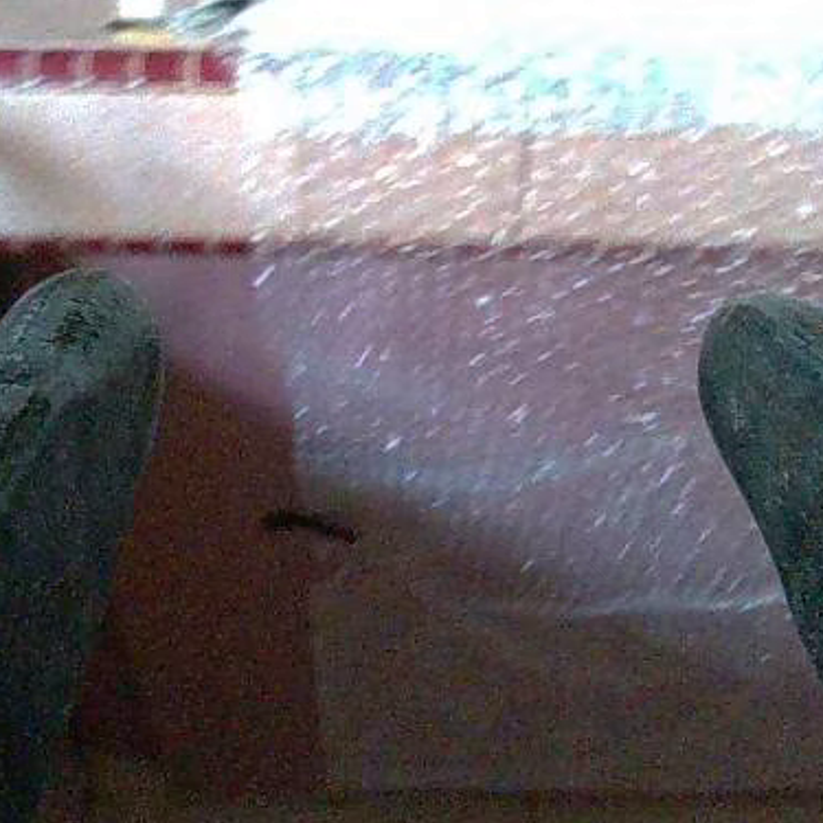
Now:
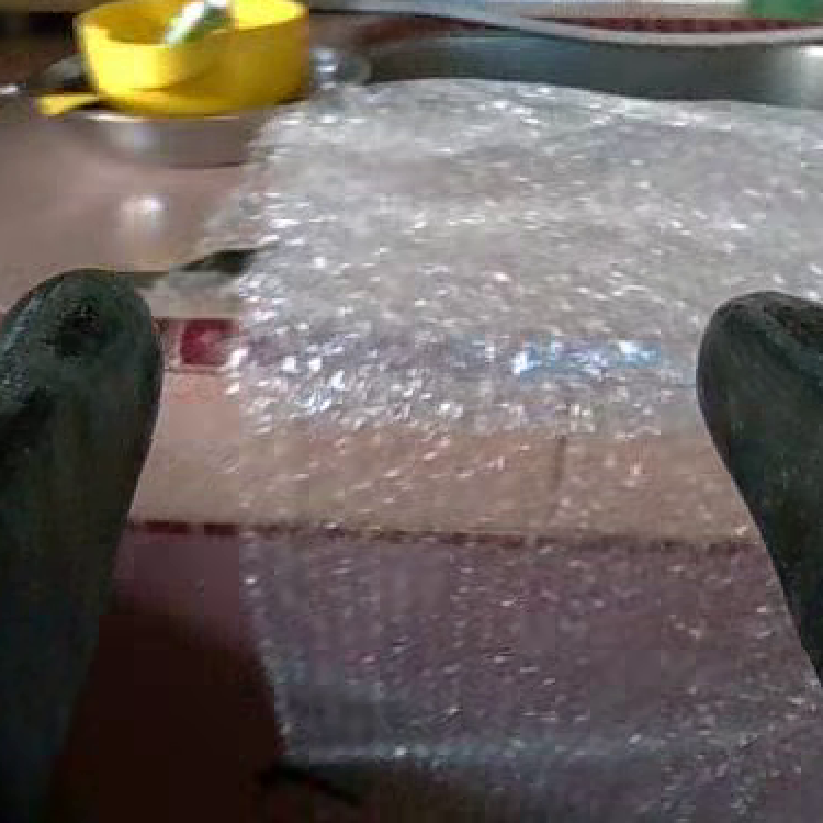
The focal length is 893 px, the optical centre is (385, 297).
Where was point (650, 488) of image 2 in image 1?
[598, 180]
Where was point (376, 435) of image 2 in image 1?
[367, 137]
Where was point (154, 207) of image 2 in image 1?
out of view
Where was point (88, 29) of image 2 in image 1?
out of view
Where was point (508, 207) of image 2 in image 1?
out of view
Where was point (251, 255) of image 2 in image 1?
out of view
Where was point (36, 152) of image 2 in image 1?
out of view
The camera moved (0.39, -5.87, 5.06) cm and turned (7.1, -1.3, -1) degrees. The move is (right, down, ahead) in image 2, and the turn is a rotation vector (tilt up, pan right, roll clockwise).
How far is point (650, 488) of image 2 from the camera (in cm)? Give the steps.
Same point in image 1: (598, 180)
Lens distortion: small
With the camera's turn undone = (598, 180) rotated by (-7.1, 1.3, 1) degrees = (619, 295)
Disparity in y = 295 − 488 = -193 px
Pixels from centre = 295 − 297 = -2 px
Depth = (focal length × move down − pixels from centre × move ahead) ÷ disparity = (893 × (-5.87) − (-2) × 5.06) ÷ (-193) = (-5241.91 − (-10.12)) ÷ (-193) = -5231.79 ÷ (-193) = 27.1 cm
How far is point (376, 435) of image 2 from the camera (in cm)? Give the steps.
Same point in image 1: (367, 137)
Lens distortion: small
With the camera's turn undone = (367, 137) rotated by (-7.1, 1.3, 1) degrees = (389, 249)
Disparity in y = 249 − 435 = -186 px
Pixels from centre = 249 − 297 = -48 px
Depth = (focal length × move down − pixels from centre × move ahead) ÷ disparity = (893 × (-5.87) − (-48) × 5.06) ÷ (-186) = (-5241.91 − (-242.88)) ÷ (-186) = -4999.03 ÷ (-186) = 26.9 cm
